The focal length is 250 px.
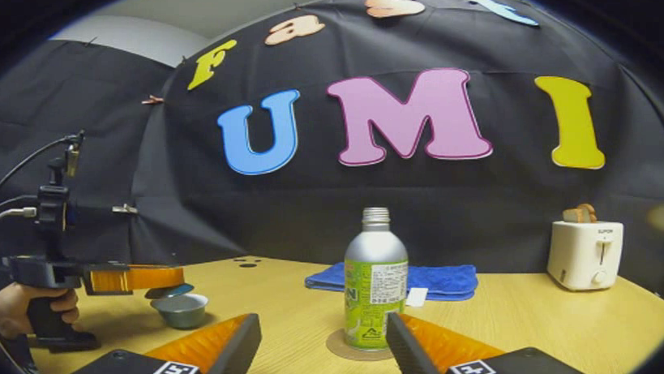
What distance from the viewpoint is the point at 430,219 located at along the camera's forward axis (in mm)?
566

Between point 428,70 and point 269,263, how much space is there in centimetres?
79.7

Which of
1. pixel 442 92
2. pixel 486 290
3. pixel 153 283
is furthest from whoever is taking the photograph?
pixel 442 92

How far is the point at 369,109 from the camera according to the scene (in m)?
0.597

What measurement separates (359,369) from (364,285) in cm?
10.3

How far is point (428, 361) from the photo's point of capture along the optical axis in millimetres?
71

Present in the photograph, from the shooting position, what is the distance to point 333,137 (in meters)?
0.640

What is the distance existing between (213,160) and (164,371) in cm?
79.4

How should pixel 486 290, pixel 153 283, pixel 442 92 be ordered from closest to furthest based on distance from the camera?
pixel 153 283, pixel 486 290, pixel 442 92

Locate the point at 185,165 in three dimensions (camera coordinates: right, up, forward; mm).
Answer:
(-479, 106, 704)

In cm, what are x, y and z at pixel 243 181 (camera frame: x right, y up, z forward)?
(-27.5, 2.9, 73.9)

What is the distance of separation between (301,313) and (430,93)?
2.054ft

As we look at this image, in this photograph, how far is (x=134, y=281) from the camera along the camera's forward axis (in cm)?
19.1

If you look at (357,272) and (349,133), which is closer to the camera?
(357,272)

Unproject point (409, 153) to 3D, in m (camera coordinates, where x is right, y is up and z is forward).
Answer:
(0.188, 0.099, 0.575)

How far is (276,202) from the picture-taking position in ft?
2.332

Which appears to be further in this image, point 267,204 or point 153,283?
point 267,204

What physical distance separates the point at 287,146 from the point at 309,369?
0.613m

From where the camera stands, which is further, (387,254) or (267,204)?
(267,204)

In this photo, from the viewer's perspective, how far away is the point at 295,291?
44.5 cm

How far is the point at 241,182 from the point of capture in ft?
2.438

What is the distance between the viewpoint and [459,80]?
20.15 inches

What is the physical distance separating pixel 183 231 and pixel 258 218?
282 millimetres
